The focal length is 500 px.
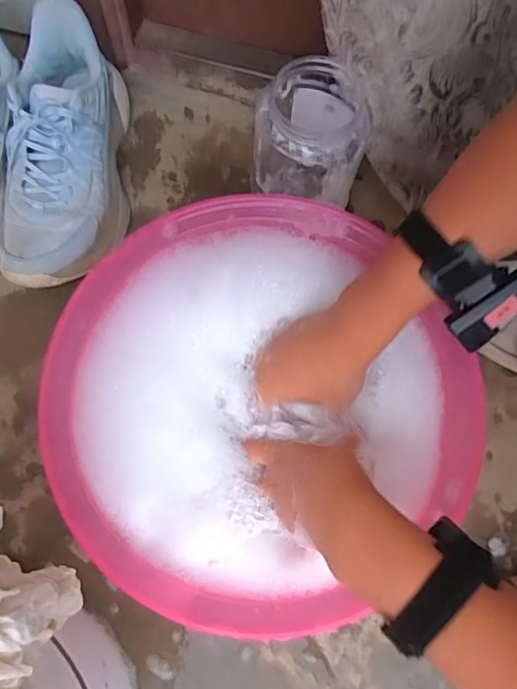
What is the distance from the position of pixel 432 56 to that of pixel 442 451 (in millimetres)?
323

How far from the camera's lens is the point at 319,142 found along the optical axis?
45.0cm

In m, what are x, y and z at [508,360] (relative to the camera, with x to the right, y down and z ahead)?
(0.255, 0.018, 0.517)

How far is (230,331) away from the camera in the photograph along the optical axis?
42.5 centimetres

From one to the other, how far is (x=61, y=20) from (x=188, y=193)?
19.5 cm

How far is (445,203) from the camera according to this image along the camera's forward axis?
33.2cm

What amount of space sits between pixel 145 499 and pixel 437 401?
9.88 inches

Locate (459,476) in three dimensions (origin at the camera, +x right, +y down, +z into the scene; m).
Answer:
(0.157, 0.104, 0.389)

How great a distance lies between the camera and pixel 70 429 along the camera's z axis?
0.382 m

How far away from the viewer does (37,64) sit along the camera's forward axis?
0.514 m

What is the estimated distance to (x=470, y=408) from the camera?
0.417 meters

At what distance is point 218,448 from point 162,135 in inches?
15.23

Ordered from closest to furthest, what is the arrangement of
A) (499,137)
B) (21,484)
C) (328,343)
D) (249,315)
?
(499,137)
(328,343)
(249,315)
(21,484)

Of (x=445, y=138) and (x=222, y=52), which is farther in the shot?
(x=222, y=52)

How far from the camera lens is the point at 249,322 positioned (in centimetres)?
42.7

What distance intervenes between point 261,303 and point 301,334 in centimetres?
4.8

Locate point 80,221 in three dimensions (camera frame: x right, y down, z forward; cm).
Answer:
(-17.8, -12.2, 50.1)

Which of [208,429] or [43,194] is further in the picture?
[43,194]

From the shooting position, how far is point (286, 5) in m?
0.542

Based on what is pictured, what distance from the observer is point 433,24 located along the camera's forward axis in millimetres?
408

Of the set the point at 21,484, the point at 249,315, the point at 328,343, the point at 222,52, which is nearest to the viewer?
the point at 328,343

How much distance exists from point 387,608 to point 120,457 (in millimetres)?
219

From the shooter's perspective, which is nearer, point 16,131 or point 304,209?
point 304,209
